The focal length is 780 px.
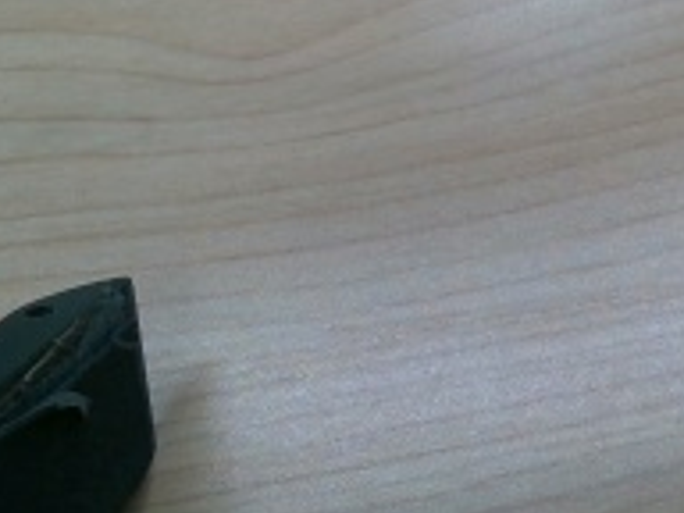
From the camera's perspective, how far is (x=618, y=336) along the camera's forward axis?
98 mm

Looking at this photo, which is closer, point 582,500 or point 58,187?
point 582,500

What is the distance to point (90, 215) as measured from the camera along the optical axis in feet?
0.39

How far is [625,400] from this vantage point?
0.09 metres

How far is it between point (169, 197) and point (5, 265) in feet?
0.08

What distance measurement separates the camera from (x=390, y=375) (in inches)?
3.95

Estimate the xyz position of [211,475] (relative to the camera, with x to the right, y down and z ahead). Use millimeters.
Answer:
(-16, 27, 98)

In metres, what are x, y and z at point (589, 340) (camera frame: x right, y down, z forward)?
(0.033, 0.011, 0.099)

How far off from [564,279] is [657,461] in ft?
0.09

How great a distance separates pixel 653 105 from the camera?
11.3 centimetres

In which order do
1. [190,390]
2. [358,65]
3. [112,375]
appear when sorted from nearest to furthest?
1. [112,375]
2. [190,390]
3. [358,65]

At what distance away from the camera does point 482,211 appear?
109mm

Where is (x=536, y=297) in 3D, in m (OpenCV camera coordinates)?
(0.026, 0.006, 0.102)

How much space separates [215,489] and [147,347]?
2.2cm

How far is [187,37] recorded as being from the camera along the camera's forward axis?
0.13m

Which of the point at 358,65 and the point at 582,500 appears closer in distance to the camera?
the point at 582,500

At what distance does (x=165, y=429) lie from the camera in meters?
0.10

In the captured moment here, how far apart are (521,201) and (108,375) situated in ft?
0.20

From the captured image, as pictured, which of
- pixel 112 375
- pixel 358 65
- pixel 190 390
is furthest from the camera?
pixel 358 65

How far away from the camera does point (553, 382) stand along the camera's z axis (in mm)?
97

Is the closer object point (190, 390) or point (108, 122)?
point (190, 390)

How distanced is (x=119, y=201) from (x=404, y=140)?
0.04m

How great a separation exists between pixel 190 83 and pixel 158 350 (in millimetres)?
44
